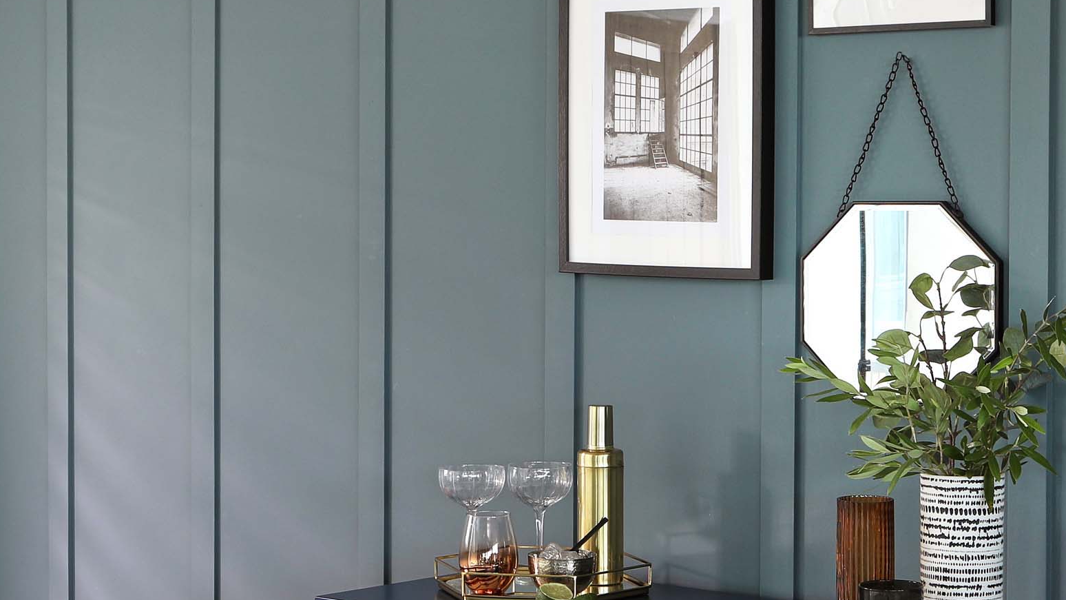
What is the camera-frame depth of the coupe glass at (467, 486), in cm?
335.5
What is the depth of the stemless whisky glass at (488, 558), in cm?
328.3
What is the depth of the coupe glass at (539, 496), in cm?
335.2
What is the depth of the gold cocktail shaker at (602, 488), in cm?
327.3
